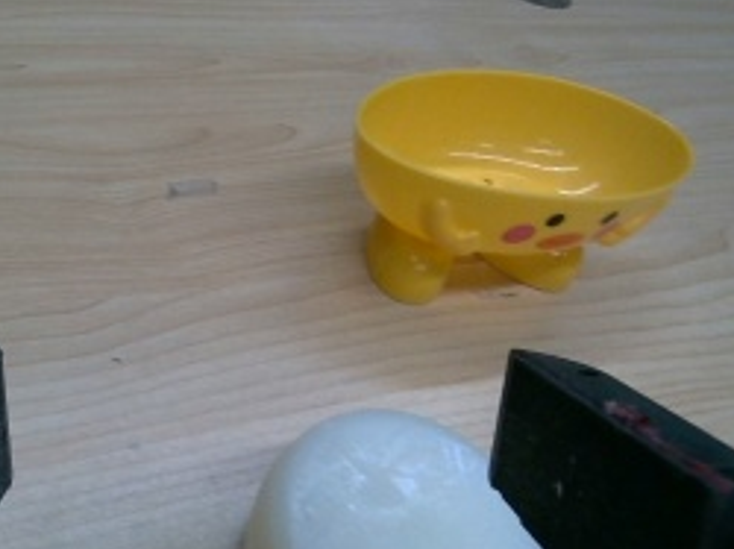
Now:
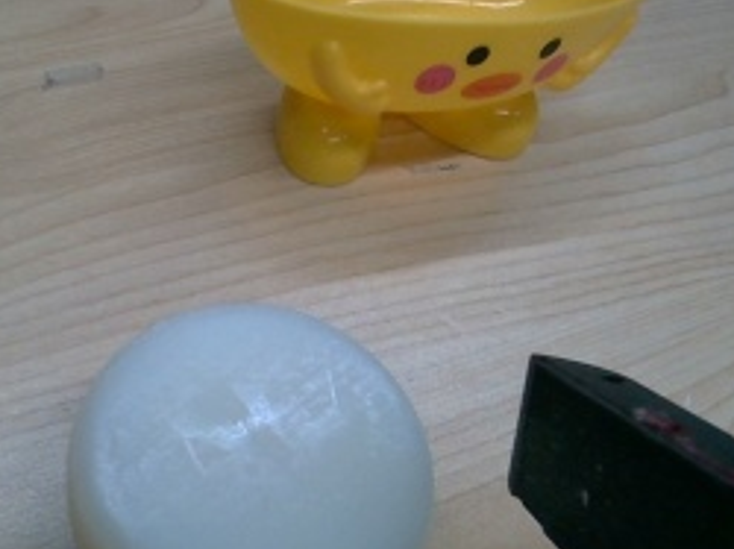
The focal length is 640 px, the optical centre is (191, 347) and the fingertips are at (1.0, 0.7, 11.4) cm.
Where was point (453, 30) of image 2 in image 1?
[541, 201]
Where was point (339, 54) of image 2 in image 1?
[446, 209]
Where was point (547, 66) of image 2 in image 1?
[604, 229]
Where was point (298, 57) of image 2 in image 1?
[408, 206]
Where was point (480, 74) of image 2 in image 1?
[554, 233]
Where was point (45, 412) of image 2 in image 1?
[198, 484]
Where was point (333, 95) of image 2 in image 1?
[433, 237]
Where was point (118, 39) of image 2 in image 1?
[227, 159]
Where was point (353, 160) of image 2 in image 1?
[436, 285]
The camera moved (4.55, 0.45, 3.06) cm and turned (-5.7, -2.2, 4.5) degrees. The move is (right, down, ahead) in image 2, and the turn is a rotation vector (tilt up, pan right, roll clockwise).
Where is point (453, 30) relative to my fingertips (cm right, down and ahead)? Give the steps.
Match in image 1: (541, 201)
Lens distortion: small
With the camera's turn undone = (541, 201) rotated by (5.7, 2.2, -4.5) degrees = (569, 98)
Disparity in x = 569 - 453 = 116 px
Pixels from centre = 569 - 191 = 378 px
Depth = (focal length * move right - pixels from centre * move ahead) / disparity = (640 * 4.55 - 378 * 3.06) / 116 = (2912 - 1156.68) / 116 = 1755.32 / 116 = 15.1 cm
Right of the camera = (x - centre x) * depth / focal length = (453 - 191) * 15.1 / 640 = 6.2 cm
Down from the camera = (y - centre y) * depth / focal length = (30 - 347) * 15.1 / 640 = -7.5 cm
Offset = (right, down, depth) - fingertips = (6.2, -7.5, 15.1) - (1.0, 0.7, 11.4) = (5.2, -8.2, 3.7) cm
Between the fingers? no
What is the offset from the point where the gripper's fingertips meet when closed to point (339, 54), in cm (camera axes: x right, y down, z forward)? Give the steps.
Match in image 1: (446, 209)
Lens distortion: small
With the camera's turn undone = (446, 209) rotated by (5.7, 2.2, -4.5) degrees = (468, 116)
Disparity in x = 468 - 339 = 129 px
Pixels from centre = 468 - 191 = 277 px
Depth = (focal length * move right - pixels from centre * move ahead) / disparity = (640 * 4.55 - 277 * 3.06) / 129 = (2912 - 847.62) / 129 = 2064.38 / 129 = 16.0 cm
Right of the camera = (x - centre x) * depth / focal length = (339 - 191) * 16.0 / 640 = 3.7 cm
Down from the camera = (y - centre y) * depth / focal length = (54 - 347) * 16.0 / 640 = -7.3 cm
Offset = (right, down, depth) - fingertips = (3.7, -7.3, 16.0) - (1.0, 0.7, 11.4) = (2.7, -8.0, 4.6) cm
Between the fingers? no
